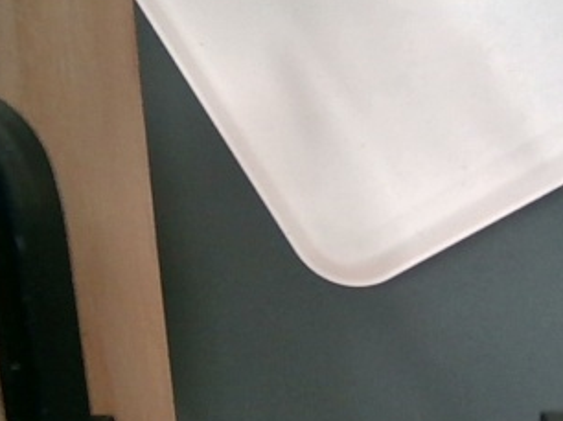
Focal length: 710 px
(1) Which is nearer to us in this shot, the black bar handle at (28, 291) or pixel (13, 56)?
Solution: the black bar handle at (28, 291)
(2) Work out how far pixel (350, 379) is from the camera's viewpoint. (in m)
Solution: 0.380 meters
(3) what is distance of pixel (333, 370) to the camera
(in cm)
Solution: 38.2 centimeters
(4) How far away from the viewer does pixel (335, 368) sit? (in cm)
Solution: 38.2 centimeters
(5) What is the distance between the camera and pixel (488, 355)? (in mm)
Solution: 352 millimeters
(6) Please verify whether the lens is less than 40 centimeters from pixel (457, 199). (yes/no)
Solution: yes
